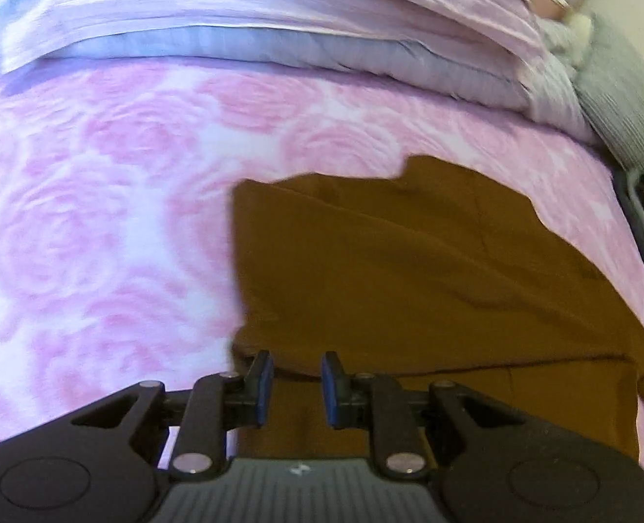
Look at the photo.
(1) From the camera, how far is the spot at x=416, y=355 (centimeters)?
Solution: 25.0 cm.
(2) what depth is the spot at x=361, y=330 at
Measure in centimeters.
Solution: The spot at x=361, y=330 sits about 25.1 cm away.
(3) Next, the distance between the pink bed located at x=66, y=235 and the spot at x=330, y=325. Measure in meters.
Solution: Looks like 0.215 m.
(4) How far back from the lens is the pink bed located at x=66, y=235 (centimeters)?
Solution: 23.1 cm.
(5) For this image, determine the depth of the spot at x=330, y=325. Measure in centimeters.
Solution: Roughly 24.7 cm.
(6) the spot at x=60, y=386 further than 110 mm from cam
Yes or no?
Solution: Yes.
